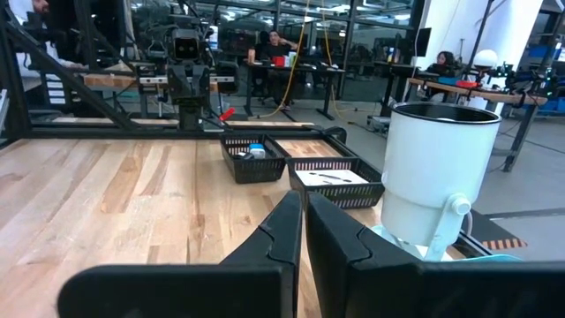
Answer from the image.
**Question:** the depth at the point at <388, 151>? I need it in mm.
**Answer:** approximately 326 mm

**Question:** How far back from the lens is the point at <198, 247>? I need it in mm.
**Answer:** approximately 357 mm

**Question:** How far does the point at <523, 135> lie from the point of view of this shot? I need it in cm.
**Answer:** approximately 309.9 cm

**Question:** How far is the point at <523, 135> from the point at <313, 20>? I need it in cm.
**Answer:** approximately 308.1 cm

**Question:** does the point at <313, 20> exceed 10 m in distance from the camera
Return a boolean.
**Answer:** false

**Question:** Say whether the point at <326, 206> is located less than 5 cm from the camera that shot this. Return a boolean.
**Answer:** false

